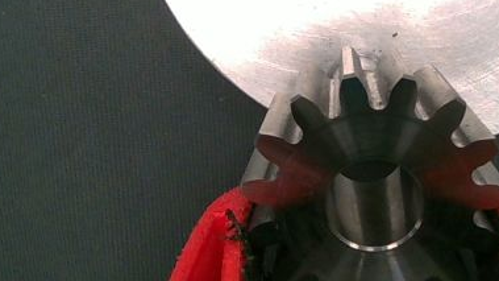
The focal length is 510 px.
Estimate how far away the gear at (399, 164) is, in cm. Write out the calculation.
Actual span ≈ 3.7 cm
Endpoints: (286, 245), (473, 113)
Span in pixels = √((473 - 286)² + (245 - 113)²) = 229 px
Depth = focal length × actual span / span in pixels = 510 × 3.7 / 229 = 8.2 cm
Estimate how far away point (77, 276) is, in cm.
14.6
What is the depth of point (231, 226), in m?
0.078
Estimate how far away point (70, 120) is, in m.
0.139
